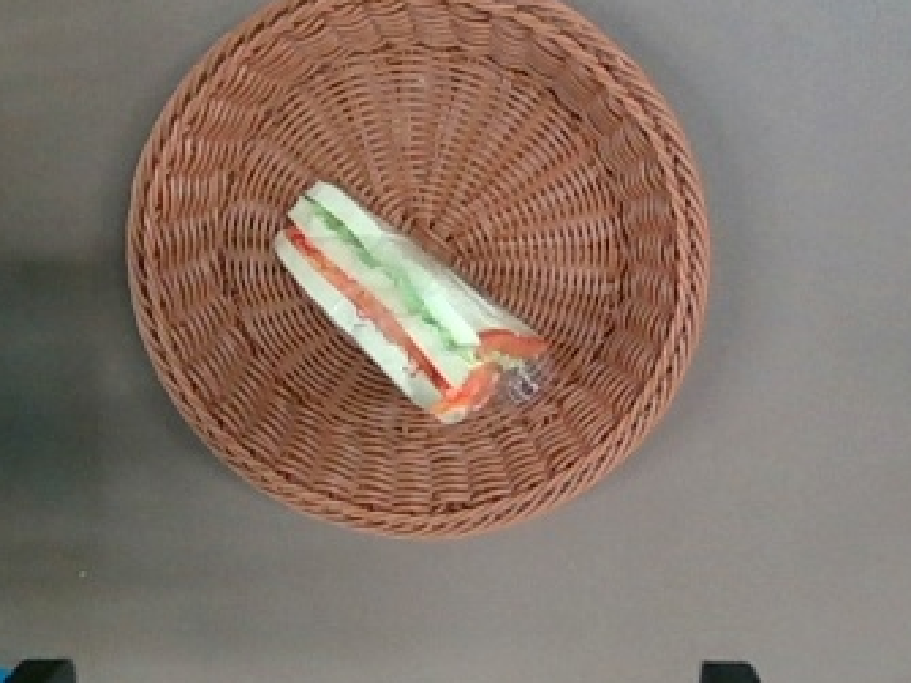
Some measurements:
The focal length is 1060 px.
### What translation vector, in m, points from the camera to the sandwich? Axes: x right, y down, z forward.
(-0.031, -0.019, 0.493)

